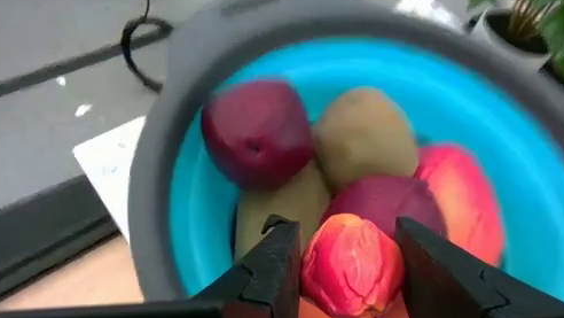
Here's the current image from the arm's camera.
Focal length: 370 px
**how far away is the spot at pixel column 314, row 225 from the camera in this shot
A. 15.6 centimeters
B. 28.8 centimeters**
A. 15.6 centimeters

**Is the spot at pixel column 154, row 173 located more distant from the camera compared to the small red-orange fruit @ column 350, row 271?
A. No
B. Yes**
B. Yes

**how far between the small red-orange fruit @ column 350, row 271 and the spot at pixel column 563, row 225
A. 1.8 centimeters
B. 7.0 centimeters
C. 13.8 centimeters
D. 3.6 centimeters**
C. 13.8 centimeters

**The spot at pixel column 44, row 29 vs the spot at pixel column 518, row 218, which is nearer the lens?
A. the spot at pixel column 518, row 218
B. the spot at pixel column 44, row 29**
A. the spot at pixel column 518, row 218

